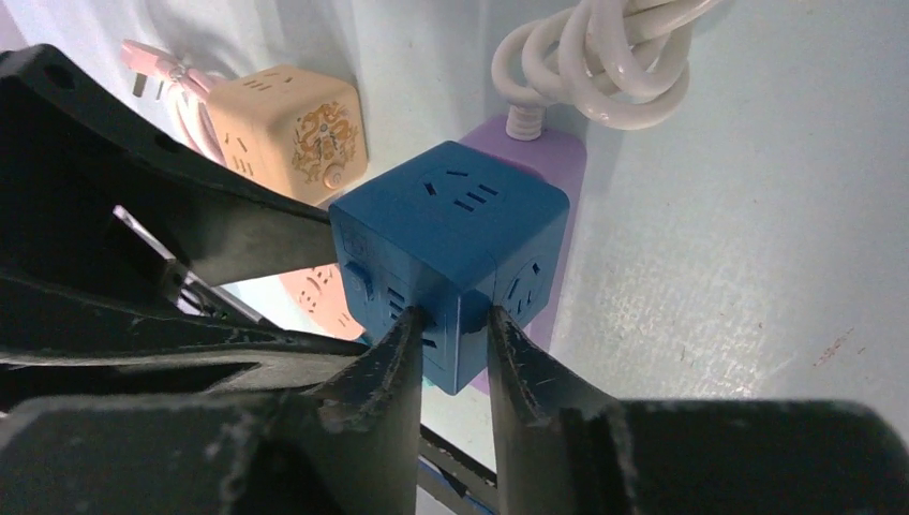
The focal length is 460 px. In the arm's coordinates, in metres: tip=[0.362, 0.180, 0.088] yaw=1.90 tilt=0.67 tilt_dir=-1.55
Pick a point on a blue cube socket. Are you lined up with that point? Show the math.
Blue cube socket: pixel (449, 227)
Spot straight below the gripper: (455, 313)
Error right in the picture ≈ -0.010 m
Error up in the picture ≈ 0.024 m
Picture right, in the arm's axes = (cos(yaw), sin(yaw)) = (cos(1.90), sin(1.90)) = (-0.323, 0.946)
Picture up, in the arm's axes = (-sin(yaw), cos(yaw)) = (-0.946, -0.323)
Move = error right × picture right + error up × picture up = -0.010 × (-0.323, 0.946) + 0.024 × (-0.946, -0.323) = (-0.019, -0.017) m
Goal = tip + move = (0.362, 0.180) + (-0.019, -0.017) = (0.343, 0.163) m
Distance to move = √((-0.019)² + (-0.017)²) = 0.025 m
Lined up (within 0.02 m)? 0.025 ≥ 0.02, so no
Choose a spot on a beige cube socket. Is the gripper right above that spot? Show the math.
Beige cube socket: pixel (285, 115)
Spot straight below the gripper: (455, 313)
Error right in the picture ≈ -0.125 m
Error up in the picture ≈ 0.026 m
Picture right, in the arm's axes = (cos(yaw), sin(yaw)) = (cos(1.90), sin(1.90)) = (-0.323, 0.946)
Picture up, in the arm's axes = (-sin(yaw), cos(yaw)) = (-0.946, -0.323)
Move = error right × picture right + error up × picture up = -0.125 × (-0.323, 0.946) + 0.026 × (-0.946, -0.323) = (0.016, -0.127) m
Goal = tip + move = (0.362, 0.180) + (0.016, -0.127) = (0.378, 0.053) m
Distance to move = √(0.016² + (-0.127)²) = 0.128 m
Lined up (within 0.02 m)? 0.128 ≥ 0.02, so no
